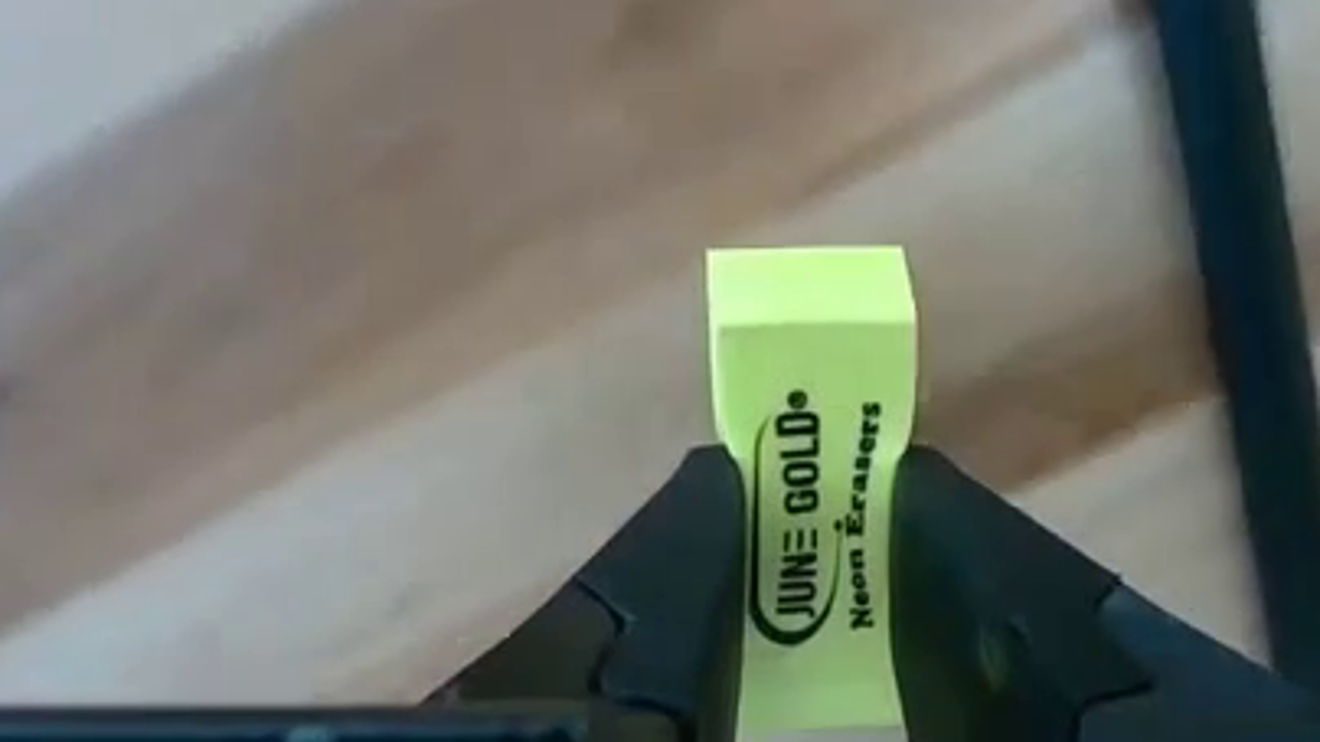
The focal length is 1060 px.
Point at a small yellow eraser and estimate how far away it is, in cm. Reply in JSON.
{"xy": [815, 449], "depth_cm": 9.7}
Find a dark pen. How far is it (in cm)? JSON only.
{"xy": [1239, 214], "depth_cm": 11.6}
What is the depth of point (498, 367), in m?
0.123
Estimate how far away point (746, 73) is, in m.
0.115
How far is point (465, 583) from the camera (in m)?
0.130
